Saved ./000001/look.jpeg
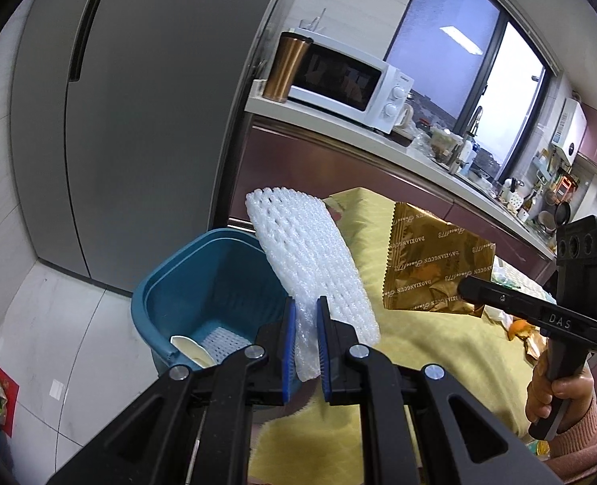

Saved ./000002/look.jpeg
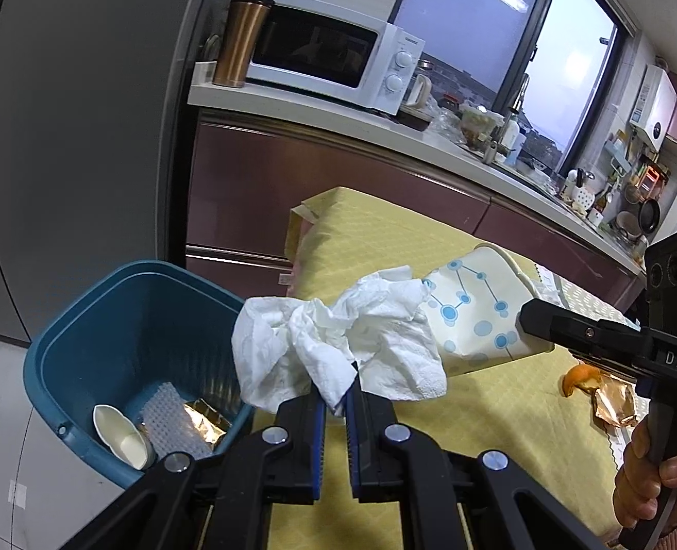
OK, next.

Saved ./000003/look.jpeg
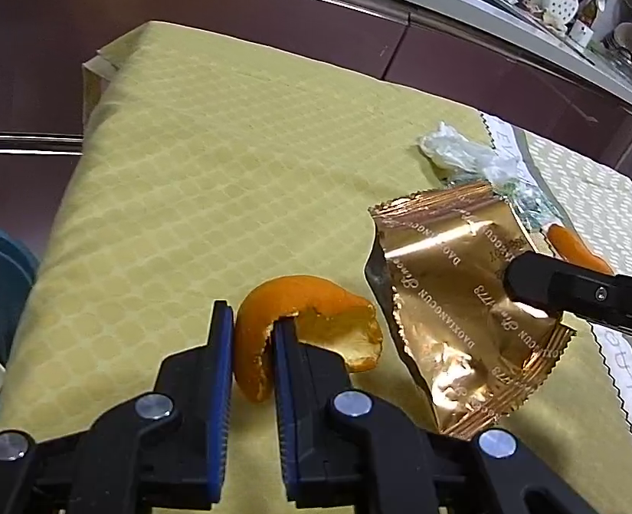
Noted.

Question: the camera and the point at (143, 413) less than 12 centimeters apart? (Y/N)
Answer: Y.

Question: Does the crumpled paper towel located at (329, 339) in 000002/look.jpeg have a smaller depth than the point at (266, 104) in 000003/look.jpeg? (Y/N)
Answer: Y.

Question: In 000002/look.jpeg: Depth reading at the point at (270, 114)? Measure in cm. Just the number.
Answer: 54.4

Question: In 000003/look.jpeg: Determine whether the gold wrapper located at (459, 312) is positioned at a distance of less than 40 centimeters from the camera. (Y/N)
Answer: Y.

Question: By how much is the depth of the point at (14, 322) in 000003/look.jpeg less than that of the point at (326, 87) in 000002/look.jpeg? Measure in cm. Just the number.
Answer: 43.1

